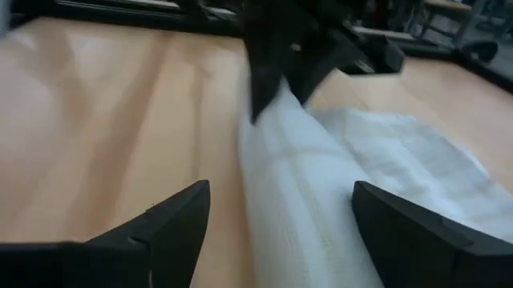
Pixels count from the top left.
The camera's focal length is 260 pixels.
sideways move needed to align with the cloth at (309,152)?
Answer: 16 millimetres right
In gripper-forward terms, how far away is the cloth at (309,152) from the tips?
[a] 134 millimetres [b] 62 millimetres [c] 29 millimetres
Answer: [c] 29 millimetres
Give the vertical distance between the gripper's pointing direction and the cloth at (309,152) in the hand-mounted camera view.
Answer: 5 millimetres up
